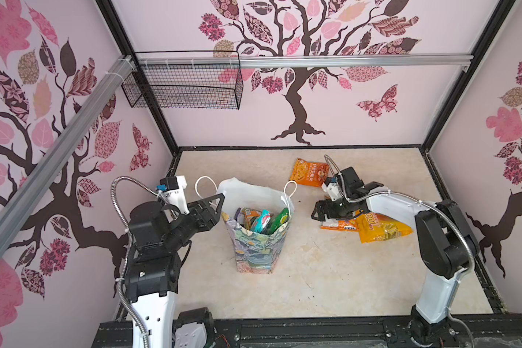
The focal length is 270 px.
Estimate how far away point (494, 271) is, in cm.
89.2
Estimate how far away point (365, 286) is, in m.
0.85
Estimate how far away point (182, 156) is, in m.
1.21
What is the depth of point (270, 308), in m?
0.81
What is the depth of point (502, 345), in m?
0.74
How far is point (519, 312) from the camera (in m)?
0.80
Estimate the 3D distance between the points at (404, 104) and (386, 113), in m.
0.08
